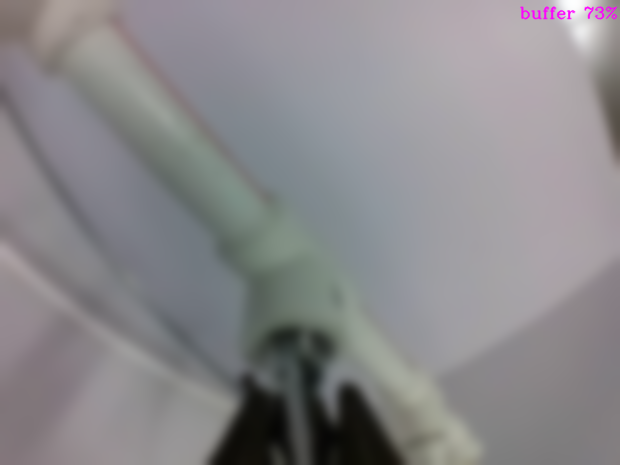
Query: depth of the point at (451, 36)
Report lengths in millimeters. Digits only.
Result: 406
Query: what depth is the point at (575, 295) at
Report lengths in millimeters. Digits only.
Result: 555
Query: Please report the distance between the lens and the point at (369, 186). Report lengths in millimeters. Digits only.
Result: 501
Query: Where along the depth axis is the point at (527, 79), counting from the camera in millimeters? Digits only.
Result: 418
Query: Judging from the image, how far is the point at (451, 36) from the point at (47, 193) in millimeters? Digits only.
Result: 696
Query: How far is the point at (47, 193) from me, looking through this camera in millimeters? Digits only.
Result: 452
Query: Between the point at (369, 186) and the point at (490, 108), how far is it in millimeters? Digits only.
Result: 236
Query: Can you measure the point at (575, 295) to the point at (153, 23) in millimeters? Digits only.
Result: 960
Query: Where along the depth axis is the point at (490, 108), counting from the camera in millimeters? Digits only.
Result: 443
